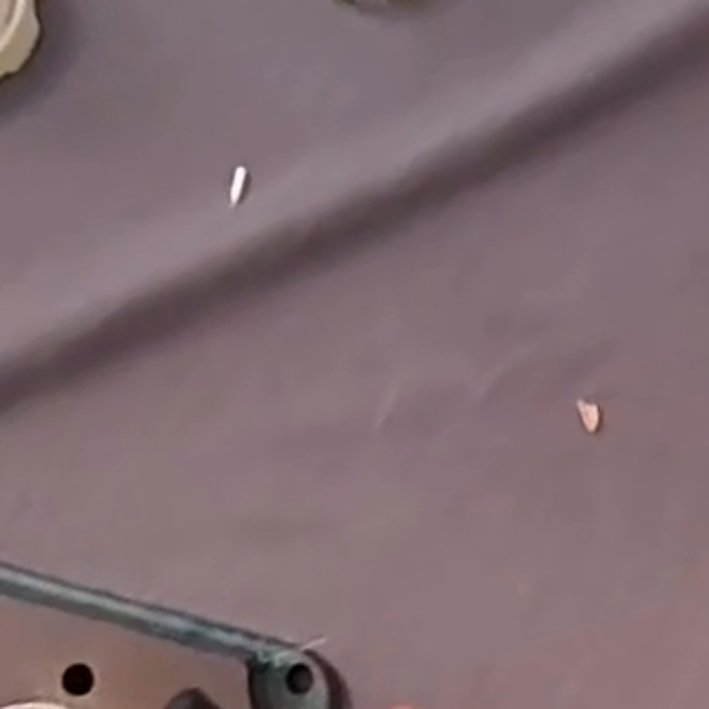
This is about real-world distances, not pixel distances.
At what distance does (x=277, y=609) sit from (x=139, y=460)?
0.063 meters

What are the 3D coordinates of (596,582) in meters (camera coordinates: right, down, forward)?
(0.074, 0.069, 0.388)

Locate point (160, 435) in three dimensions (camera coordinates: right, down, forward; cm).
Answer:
(-6.0, 2.4, 41.1)

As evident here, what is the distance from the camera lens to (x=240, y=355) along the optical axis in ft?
1.341

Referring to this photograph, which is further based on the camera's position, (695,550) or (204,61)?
(204,61)

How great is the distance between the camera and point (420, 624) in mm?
392

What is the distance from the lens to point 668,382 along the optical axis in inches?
15.36

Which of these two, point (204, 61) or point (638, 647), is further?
point (204, 61)

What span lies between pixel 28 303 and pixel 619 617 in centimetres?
21.2

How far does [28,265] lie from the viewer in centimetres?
42.7

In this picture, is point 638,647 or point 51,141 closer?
point 638,647

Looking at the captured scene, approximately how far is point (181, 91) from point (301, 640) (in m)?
0.184

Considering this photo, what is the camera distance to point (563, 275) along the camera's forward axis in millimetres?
396

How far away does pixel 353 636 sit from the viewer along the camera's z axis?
395mm

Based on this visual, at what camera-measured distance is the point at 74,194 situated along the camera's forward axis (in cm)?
43.1

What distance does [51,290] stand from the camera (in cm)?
42.2

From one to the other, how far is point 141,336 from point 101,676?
0.339ft

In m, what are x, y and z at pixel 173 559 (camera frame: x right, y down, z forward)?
(-0.055, 0.062, 0.408)

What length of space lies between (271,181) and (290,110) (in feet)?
0.086

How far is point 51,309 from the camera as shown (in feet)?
1.380

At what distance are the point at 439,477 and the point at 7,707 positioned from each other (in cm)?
13.5
